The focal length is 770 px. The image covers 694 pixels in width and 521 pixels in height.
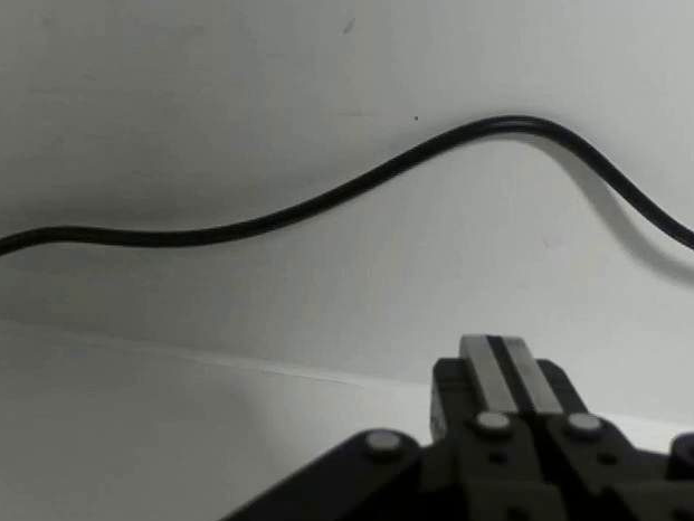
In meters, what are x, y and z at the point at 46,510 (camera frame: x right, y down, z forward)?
(-0.121, 0.101, 0.304)

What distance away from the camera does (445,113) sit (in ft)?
0.978

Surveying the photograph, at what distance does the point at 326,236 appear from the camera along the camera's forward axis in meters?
0.335

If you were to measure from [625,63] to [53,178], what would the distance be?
0.226m

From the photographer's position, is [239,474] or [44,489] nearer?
[44,489]

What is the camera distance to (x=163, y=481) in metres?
0.327

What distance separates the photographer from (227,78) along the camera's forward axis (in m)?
0.284

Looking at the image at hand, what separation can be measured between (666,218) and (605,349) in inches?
3.79

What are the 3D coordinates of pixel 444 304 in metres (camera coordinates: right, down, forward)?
(0.047, 0.021, 0.366)

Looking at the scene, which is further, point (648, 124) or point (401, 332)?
point (401, 332)

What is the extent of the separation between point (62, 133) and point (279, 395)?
6.34 inches

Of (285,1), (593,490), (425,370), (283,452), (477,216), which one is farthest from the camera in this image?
(425,370)

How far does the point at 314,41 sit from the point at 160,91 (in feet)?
0.198

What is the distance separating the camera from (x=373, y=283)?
0.354 m

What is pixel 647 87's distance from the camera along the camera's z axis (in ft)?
0.968

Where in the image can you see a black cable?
[167, 236]

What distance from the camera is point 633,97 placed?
11.72 inches

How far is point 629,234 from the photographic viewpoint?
13.48 inches
